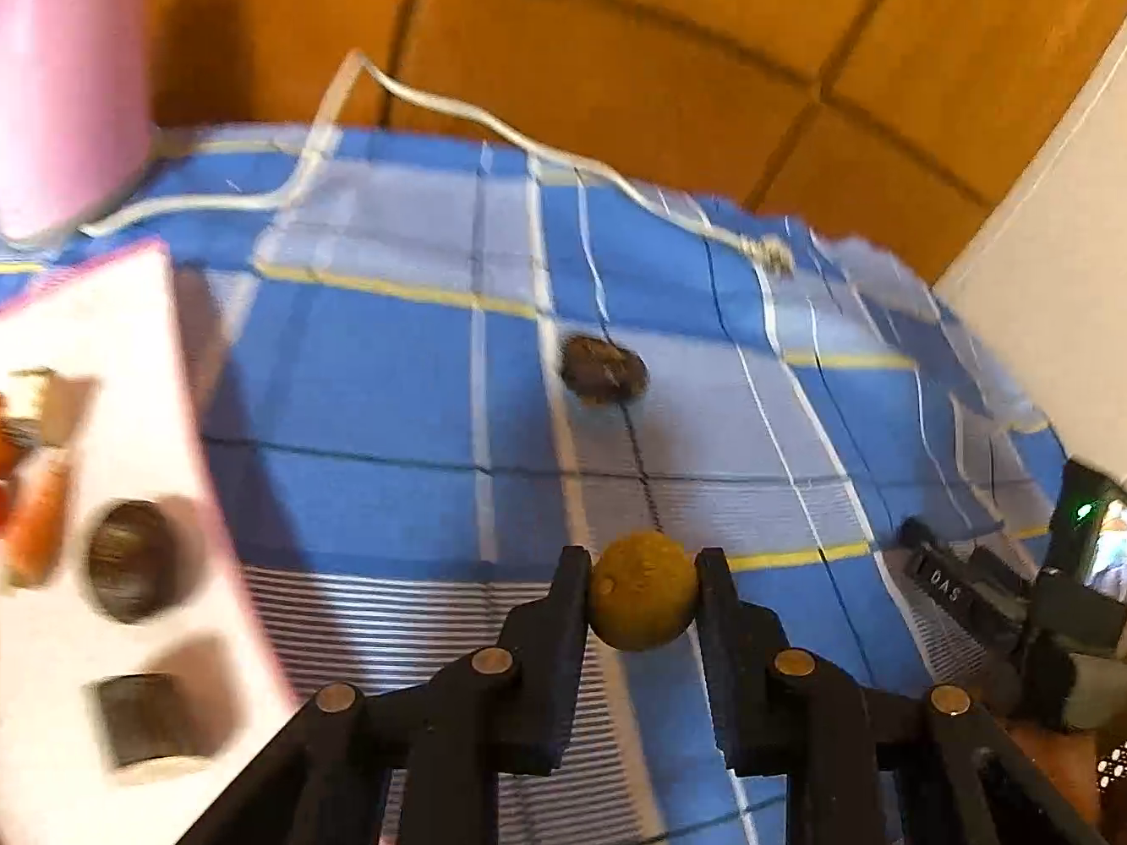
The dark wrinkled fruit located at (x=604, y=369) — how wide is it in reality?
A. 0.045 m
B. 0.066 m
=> A
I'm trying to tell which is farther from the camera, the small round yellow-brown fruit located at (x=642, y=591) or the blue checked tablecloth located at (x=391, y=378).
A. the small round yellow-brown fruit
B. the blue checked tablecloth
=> B
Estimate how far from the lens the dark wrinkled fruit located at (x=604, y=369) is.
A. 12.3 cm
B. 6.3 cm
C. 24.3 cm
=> C
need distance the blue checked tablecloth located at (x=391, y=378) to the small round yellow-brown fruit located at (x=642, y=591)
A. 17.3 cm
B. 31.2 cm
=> A
